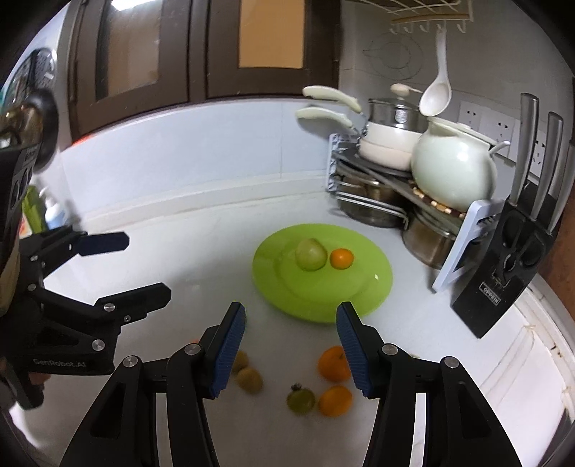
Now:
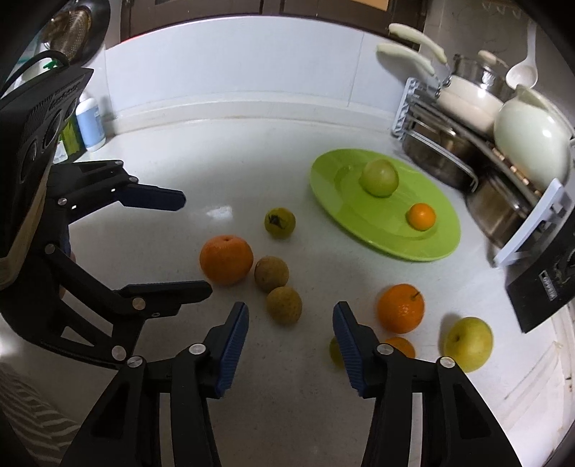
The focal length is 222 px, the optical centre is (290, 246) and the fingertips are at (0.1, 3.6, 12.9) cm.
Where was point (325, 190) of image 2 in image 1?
[266, 282]
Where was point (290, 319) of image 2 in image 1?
[255, 388]
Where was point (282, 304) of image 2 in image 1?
[246, 381]
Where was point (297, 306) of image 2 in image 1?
[258, 380]
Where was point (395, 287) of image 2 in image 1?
[326, 351]
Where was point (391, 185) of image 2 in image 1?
[320, 260]
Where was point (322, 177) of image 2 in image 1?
[265, 264]
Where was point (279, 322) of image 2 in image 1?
[248, 391]
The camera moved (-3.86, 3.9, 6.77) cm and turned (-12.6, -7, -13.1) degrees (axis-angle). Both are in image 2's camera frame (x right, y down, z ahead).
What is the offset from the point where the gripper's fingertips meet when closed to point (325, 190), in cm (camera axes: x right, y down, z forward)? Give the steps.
Match in image 1: (266, 282)
Lens distortion: small
Corrected for the turn = (266, 282) rotated by (12.6, 7, 13.1) degrees = (291, 230)
Parallax in y = 230 − 190 = 40 px
Pixels from centre = 230 − 246 = -16 px
Depth = (focal length × move down − pixels from centre × move ahead) ÷ parallax = (222 × 3.9 − (-16) × 6.77) ÷ 40 = (865.8 − (-108.32)) ÷ 40 = 974.12 ÷ 40 = 24.4 cm
Right of the camera ≈ 3.9 cm
Down from the camera ≈ -6.3 cm
From the fingertips = (right, down, depth) − fingertips = (3.9, -6.3, 24.4) − (0.1, 3.6, 12.9) = (3.8, -9.9, 11.5) cm
Would closing now pinch that exact spot? no
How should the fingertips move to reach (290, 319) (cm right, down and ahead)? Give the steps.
Match in image 1: (255, 388)
Lens distortion: too large to triangulate
Depth ≈ 15.0 cm
Right of the camera ≈ 0.0 cm
Down from the camera ≈ 5.1 cm
From the fingertips = (right, down, depth) − fingertips = (0.0, 5.1, 15.0) − (0.1, 3.6, 12.9) = (-0.1, 1.5, 2.1) cm
Would closing now pinch that exact spot? no
